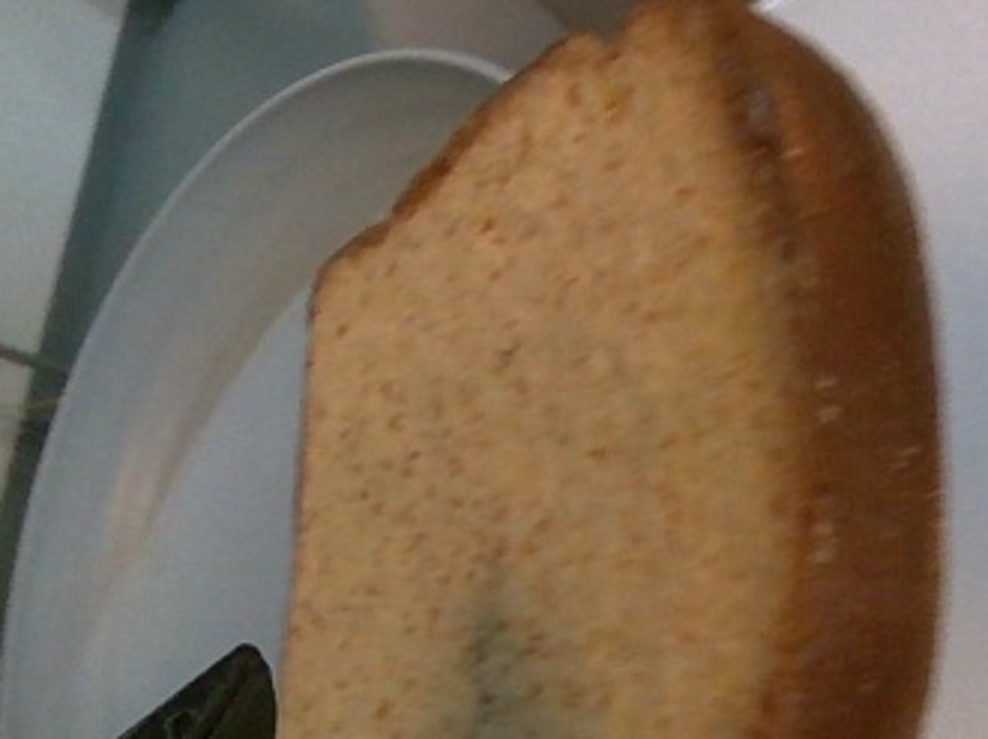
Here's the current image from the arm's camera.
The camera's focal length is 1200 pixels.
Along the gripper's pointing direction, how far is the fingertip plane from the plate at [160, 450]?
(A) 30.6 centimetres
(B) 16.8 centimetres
B

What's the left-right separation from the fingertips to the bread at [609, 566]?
left: 1.4 centimetres

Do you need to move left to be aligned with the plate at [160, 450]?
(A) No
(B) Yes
B

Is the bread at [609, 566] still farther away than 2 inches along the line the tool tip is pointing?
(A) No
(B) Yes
A

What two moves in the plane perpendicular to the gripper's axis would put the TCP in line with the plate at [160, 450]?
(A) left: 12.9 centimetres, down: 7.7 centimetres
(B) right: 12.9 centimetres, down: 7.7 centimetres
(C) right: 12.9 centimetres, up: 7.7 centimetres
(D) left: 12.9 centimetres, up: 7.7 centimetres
A

